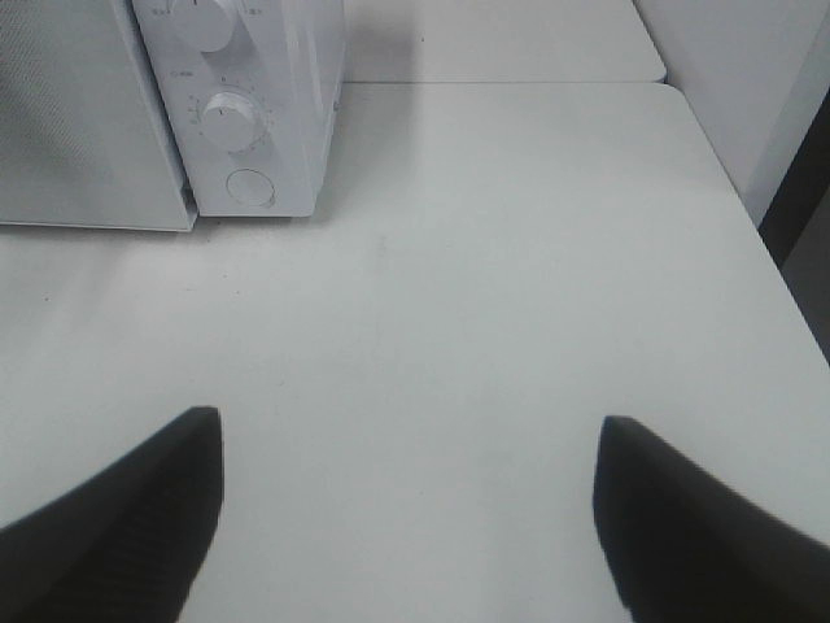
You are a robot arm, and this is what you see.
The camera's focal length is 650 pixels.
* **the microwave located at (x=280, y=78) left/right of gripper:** Left
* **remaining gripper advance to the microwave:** 35.2 cm
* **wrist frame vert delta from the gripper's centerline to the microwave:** Up 4.7 cm
